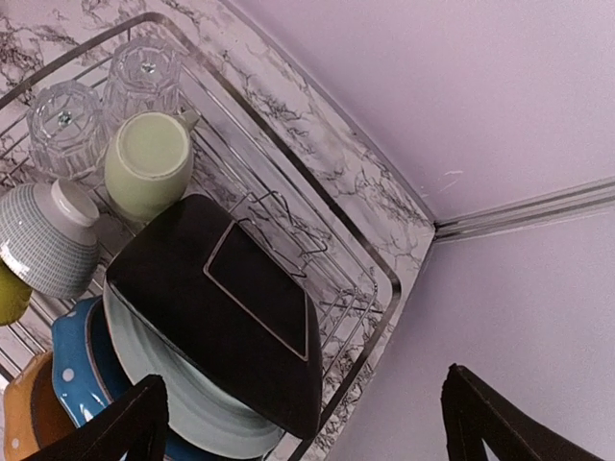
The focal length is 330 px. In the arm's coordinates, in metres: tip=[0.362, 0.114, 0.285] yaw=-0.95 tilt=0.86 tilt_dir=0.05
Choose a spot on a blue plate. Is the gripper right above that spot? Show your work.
Blue plate: at (88, 376)
Where the gripper would land: (208, 350)
Offset right in the image ≈ -0.071 m
Offset up in the image ≈ -0.017 m
Image right, in the arm's axes = (cos(yaw), sin(yaw)) = (cos(-0.95), sin(-0.95)) = (0.582, -0.813)
Image up, in the arm's axes = (-sin(yaw), cos(yaw)) = (0.813, 0.582)
Move = offset right × image right + offset up × image up = -0.071 × (0.582, -0.813) + (-0.017) × (0.813, 0.582) = (-0.055, 0.048) m
Goal = tip + move = (0.362, 0.114) + (-0.055, 0.048) = (0.307, 0.162) m
Distance to move = √((-0.055)² + 0.048²) = 0.073 m
Lined up (within 0.02 m)? 0.073 ≥ 0.02, so no
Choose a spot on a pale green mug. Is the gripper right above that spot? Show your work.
Pale green mug: at (148, 162)
Where the gripper would land: (208, 350)
Offset right in the image ≈ -0.041 m
Offset up in the image ≈ 0.125 m
Image right, in the arm's axes = (cos(yaw), sin(yaw)) = (cos(-0.95), sin(-0.95)) = (0.582, -0.813)
Image up, in the arm's axes = (-sin(yaw), cos(yaw)) = (0.813, 0.582)
Move = offset right × image right + offset up × image up = -0.041 × (0.582, -0.813) + 0.125 × (0.813, 0.582) = (0.078, 0.106) m
Goal = tip + move = (0.362, 0.114) + (0.078, 0.106) = (0.440, 0.220) m
Distance to move = √(0.078² + 0.106²) = 0.132 m
Lined up (within 0.02 m)? 0.132 ≥ 0.02, so no
